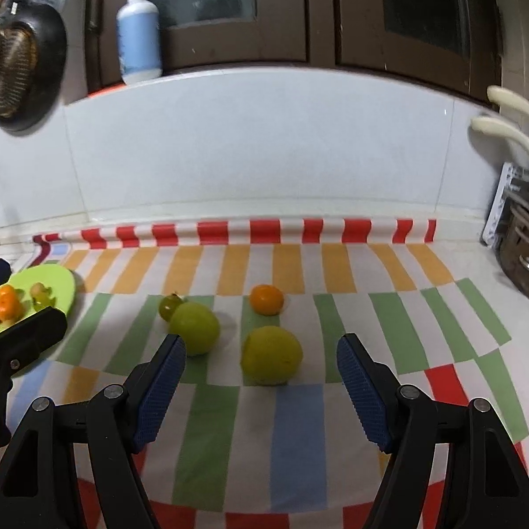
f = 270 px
Question: which way does the green plate at (59, 287) need to move to get to the yellow-green fruit at (272, 355)? left or right?
A) right
B) left
Answer: A

Question: Consider the green plate at (59, 287). Is the small orange at (266, 300) to its right or its left in the image?
A) left
B) right
Answer: B

Question: When the yellow-green fruit at (272, 355) is the comparison point, does the green plate at (59, 287) sit closer to the camera or farther from it?
A) farther
B) closer
Answer: A

Question: If the robot picked up the green plate at (59, 287), would it need to carry it left or right to reach the green apple?
A) left
B) right
Answer: B

Question: Is the small orange at (266, 300) thinner than 1.5 centimeters in width?
A) Yes
B) No
Answer: B

